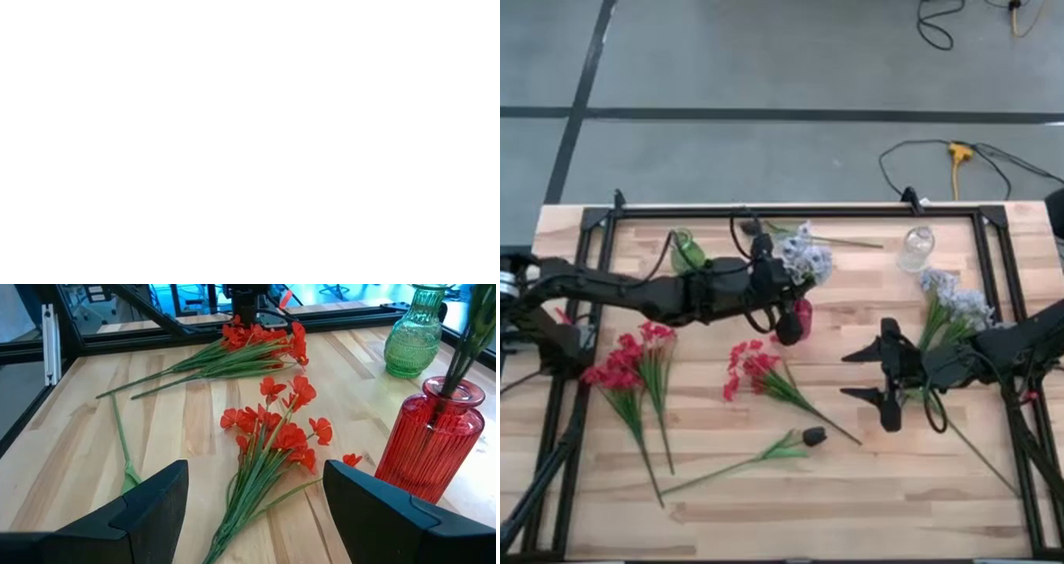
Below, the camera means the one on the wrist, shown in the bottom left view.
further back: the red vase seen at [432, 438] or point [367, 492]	red vase seen at [432, 438]
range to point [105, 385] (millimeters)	472
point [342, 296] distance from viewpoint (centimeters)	324.5
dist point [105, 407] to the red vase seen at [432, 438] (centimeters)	41.3
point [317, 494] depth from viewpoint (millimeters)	285
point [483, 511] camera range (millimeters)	265
